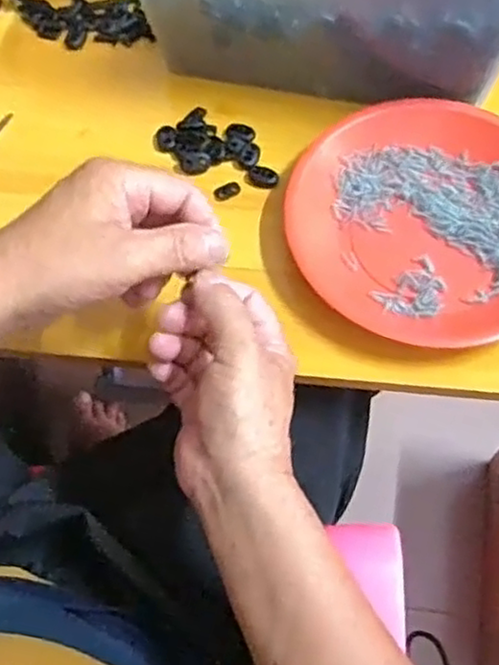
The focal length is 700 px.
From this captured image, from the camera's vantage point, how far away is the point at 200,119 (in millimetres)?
537

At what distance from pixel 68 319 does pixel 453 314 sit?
0.26 m

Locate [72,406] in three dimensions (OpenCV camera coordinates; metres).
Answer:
(-0.220, 0.093, 0.894)

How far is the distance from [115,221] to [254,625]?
214 mm

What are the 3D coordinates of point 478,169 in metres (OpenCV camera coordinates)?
(0.166, -0.118, 0.499)

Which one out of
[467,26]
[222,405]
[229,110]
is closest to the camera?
[222,405]

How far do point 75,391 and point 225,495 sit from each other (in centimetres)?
58.1

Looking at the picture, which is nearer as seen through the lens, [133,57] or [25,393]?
[133,57]

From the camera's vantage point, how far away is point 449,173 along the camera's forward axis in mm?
503

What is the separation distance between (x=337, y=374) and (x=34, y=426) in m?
0.53

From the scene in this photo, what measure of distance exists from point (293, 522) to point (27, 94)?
0.41m

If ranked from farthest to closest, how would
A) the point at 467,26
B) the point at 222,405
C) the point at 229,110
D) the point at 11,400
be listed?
the point at 11,400
the point at 229,110
the point at 467,26
the point at 222,405

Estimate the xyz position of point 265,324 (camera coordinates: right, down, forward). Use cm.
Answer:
(1.0, -0.4, 40.1)

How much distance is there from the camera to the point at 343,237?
1.592ft

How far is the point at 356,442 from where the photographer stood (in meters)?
0.50

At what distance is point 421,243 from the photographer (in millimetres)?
480

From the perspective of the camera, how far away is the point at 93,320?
0.47 metres

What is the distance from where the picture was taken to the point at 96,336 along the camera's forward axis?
1.530 ft

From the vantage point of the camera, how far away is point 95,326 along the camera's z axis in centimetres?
47.1

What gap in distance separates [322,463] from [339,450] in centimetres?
1.5

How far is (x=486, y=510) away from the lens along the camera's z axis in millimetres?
870

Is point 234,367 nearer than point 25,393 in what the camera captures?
Yes
